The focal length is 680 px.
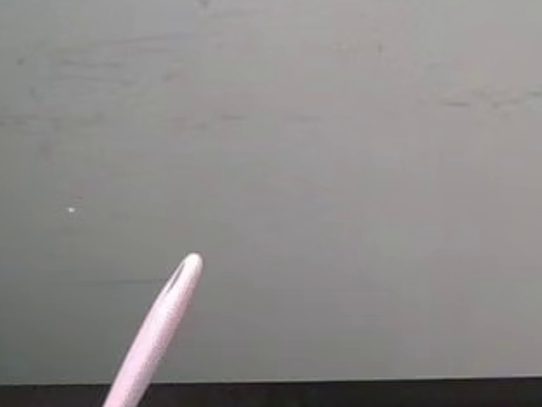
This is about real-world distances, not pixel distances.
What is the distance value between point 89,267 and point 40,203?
90 mm

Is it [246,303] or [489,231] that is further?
[246,303]

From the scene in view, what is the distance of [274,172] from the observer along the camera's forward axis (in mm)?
742

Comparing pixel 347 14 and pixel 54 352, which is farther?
pixel 54 352

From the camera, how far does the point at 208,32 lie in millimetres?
707

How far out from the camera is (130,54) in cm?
72.5

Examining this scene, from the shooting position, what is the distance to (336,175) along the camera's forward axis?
73.4 centimetres

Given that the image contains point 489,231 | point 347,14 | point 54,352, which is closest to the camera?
point 347,14

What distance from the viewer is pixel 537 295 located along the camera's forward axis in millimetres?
745

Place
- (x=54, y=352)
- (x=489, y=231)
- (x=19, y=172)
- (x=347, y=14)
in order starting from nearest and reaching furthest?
(x=347, y=14), (x=489, y=231), (x=19, y=172), (x=54, y=352)

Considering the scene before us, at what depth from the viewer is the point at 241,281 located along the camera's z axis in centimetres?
78.7

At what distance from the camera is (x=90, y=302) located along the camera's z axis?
0.821 metres

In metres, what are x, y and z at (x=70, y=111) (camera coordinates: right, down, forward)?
(-0.211, -0.096, 0.752)

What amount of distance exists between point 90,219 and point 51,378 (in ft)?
0.742

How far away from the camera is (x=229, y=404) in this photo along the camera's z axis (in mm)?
445

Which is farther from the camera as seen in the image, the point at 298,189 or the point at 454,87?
the point at 298,189

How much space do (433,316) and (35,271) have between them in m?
0.467

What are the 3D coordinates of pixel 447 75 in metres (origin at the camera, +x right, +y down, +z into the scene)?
(0.179, -0.129, 0.687)

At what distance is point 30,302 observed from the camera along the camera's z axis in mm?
832

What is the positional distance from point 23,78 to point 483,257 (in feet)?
1.737

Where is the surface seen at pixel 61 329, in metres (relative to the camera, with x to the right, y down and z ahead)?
(-0.251, 0.154, 0.838)

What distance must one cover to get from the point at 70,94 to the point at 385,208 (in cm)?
35.5

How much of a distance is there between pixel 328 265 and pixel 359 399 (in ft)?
1.104
